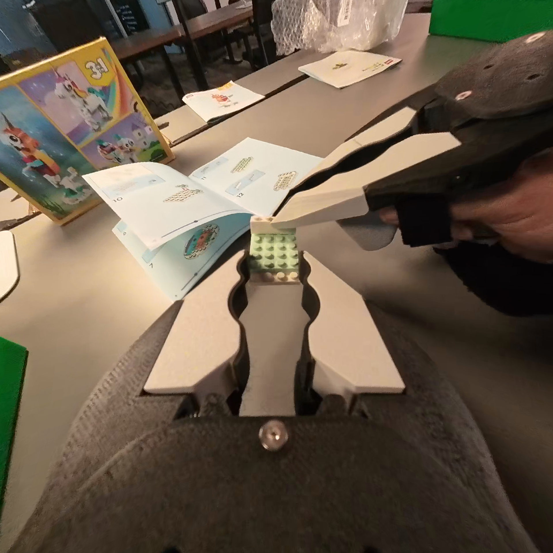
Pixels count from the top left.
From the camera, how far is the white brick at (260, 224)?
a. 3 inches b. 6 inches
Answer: b
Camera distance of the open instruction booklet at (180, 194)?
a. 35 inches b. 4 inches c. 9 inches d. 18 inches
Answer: c
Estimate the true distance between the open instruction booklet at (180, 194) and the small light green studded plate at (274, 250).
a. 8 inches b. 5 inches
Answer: b
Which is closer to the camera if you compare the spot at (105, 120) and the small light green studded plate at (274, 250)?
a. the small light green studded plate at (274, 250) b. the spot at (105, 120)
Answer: a
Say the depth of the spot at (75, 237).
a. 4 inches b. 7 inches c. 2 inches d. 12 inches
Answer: d
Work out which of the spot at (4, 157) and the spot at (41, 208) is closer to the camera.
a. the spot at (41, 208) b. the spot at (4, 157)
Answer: b
